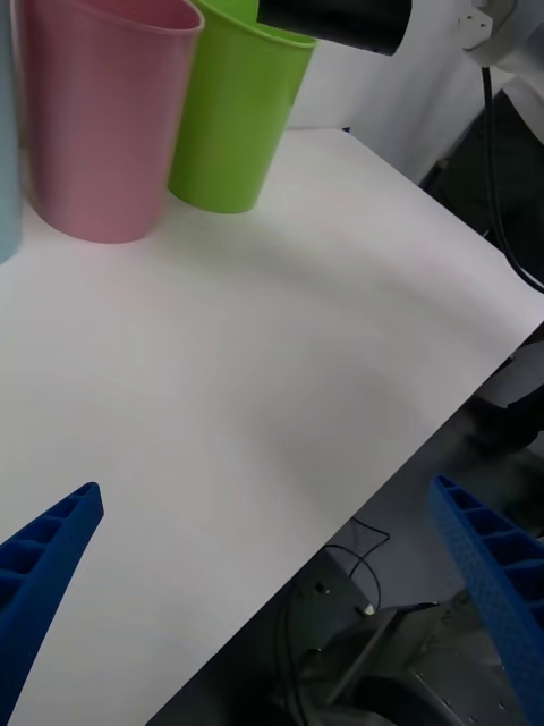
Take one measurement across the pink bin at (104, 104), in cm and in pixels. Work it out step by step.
Actual size ≈ 14.3 cm
Edges: (28, 121), (178, 121)
Size in pixels = 178 − 28 = 150 px
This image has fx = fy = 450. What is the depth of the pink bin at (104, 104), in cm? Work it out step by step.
Distance = focal length × actual size ÷ size in pixels = 450 × 14.3 ÷ 150 = 42.9 cm
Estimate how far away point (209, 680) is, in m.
0.824
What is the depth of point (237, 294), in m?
0.538
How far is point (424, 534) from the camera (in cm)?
134.7
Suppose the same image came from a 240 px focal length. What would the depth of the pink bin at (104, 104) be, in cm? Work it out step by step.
Distance = focal length × actual size ÷ size in pixels = 240 × 14.3 ÷ 150 = 22.9 cm
